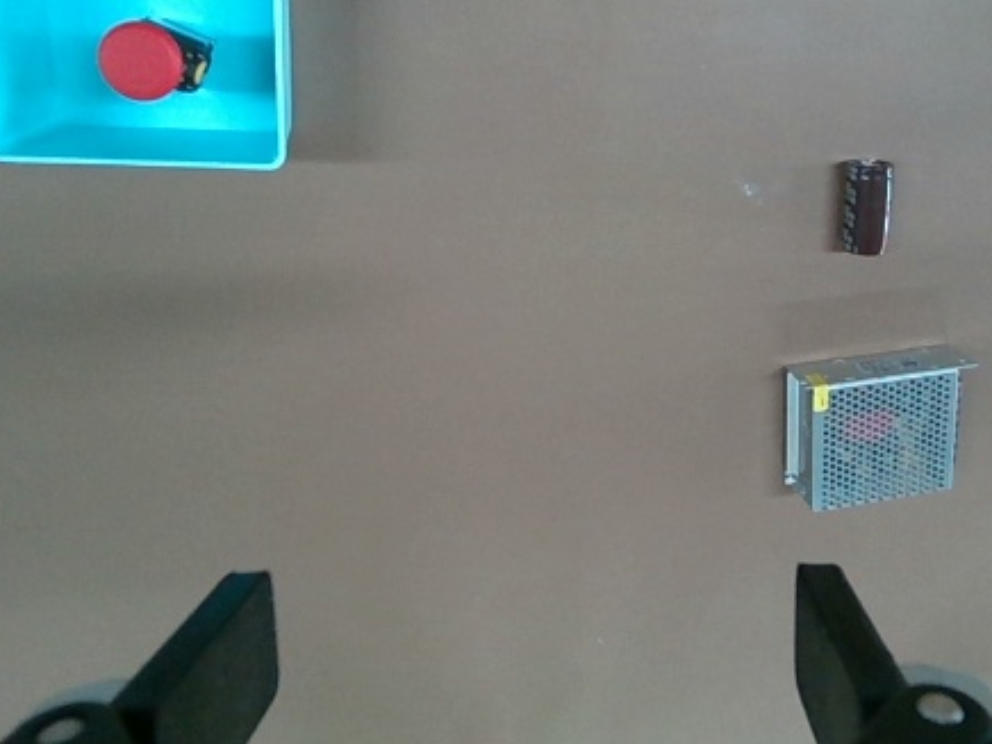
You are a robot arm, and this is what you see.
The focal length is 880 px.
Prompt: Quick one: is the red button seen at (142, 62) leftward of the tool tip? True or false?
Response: True.

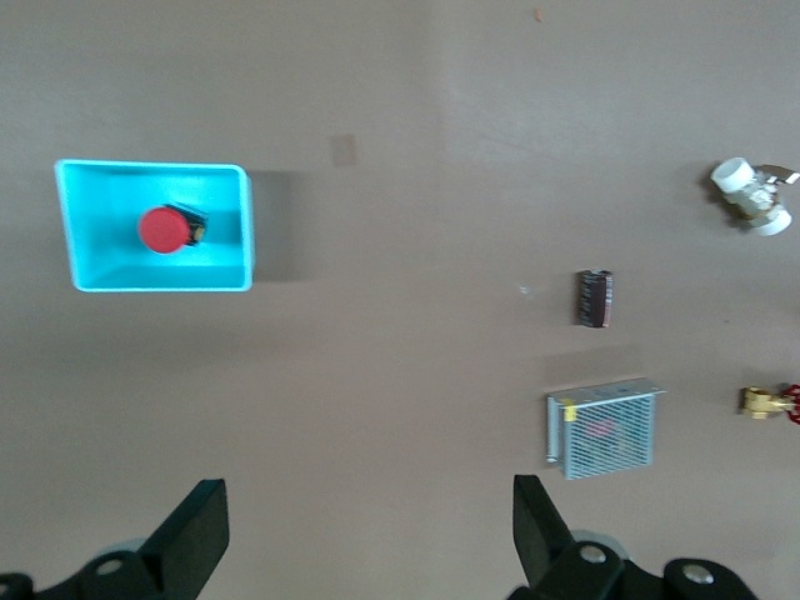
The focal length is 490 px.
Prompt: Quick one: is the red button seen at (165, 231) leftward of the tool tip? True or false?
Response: True.

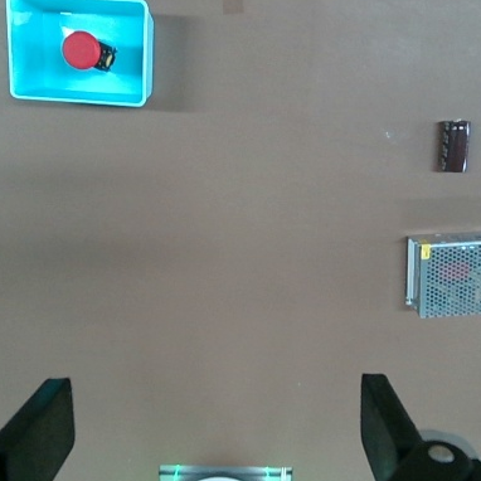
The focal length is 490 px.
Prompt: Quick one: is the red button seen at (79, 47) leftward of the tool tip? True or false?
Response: True.

